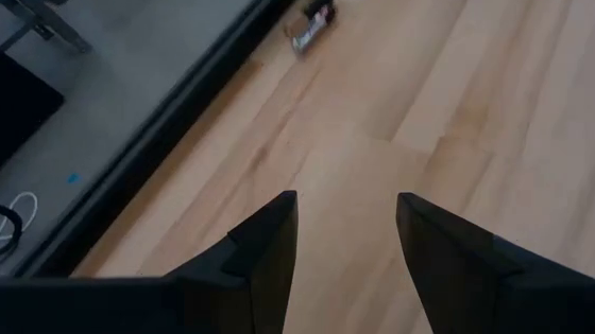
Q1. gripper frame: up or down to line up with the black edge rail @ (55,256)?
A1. Down.

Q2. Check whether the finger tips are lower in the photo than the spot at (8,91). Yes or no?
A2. Yes.

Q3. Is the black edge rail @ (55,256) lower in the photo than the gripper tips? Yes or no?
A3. Yes.

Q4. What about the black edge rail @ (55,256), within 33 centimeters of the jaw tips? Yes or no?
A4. Yes.

